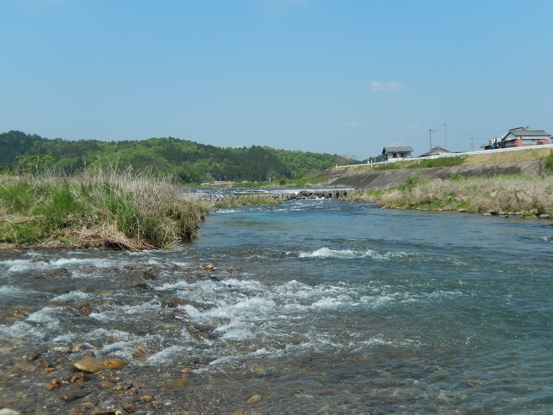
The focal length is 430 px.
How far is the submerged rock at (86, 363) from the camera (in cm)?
455.9
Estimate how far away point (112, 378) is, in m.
4.39
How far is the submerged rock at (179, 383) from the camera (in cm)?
435.2
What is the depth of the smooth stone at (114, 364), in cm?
468.0
